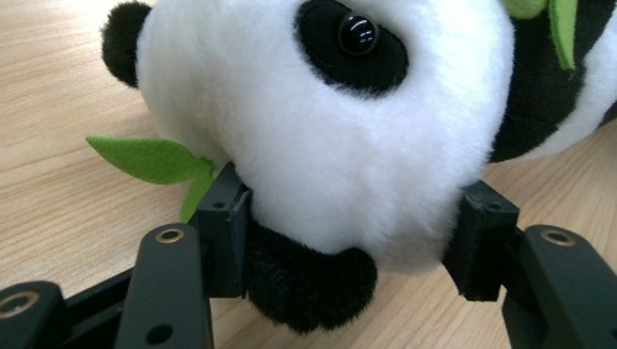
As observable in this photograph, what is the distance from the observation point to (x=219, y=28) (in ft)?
0.289

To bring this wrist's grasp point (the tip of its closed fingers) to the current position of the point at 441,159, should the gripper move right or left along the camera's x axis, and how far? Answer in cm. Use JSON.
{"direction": "right", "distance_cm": 2.7}

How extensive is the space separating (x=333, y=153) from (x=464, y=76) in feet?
0.131

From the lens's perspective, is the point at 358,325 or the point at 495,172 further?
the point at 495,172

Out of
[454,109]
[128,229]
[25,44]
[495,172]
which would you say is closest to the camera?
[454,109]

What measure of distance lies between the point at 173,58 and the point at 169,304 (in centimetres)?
7.6

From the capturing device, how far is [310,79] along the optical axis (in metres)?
0.085

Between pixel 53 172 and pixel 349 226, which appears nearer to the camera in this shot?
pixel 349 226

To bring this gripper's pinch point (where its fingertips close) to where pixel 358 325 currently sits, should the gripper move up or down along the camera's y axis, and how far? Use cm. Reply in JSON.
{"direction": "down", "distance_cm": 5.4}

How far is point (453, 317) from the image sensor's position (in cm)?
14.0

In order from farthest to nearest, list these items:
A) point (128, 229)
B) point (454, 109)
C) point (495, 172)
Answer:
point (495, 172) → point (128, 229) → point (454, 109)

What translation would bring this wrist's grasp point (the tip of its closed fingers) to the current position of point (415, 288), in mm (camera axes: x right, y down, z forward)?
(39, 44, 29)

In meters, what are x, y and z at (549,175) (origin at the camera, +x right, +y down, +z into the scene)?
(0.160, 0.000, 0.208)

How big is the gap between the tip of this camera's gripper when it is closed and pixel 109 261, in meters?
0.089

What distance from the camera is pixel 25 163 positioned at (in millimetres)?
130

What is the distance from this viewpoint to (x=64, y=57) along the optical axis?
0.162 metres

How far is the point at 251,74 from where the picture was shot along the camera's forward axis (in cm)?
8.7

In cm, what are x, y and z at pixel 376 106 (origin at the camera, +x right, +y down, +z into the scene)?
(1.8, -1.8, 8.5)

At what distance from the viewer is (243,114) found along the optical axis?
91 millimetres

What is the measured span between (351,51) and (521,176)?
173 mm

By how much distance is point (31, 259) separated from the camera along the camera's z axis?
0.113 meters

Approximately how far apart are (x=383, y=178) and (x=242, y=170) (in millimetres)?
39

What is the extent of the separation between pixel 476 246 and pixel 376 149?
1.33 inches

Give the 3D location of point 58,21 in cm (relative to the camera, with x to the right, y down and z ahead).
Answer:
(-13.8, -8.5, 17.4)

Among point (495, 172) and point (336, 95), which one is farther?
point (495, 172)

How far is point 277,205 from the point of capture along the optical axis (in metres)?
0.090

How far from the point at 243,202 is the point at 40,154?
11.3 centimetres
